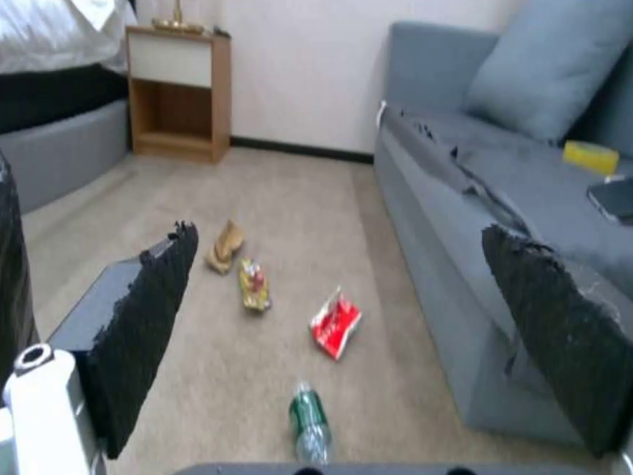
**Question:** Need the farther of point (231,178) and point (109,233) from the camera.
**Answer:** point (231,178)

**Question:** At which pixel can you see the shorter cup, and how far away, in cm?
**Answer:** not in this picture

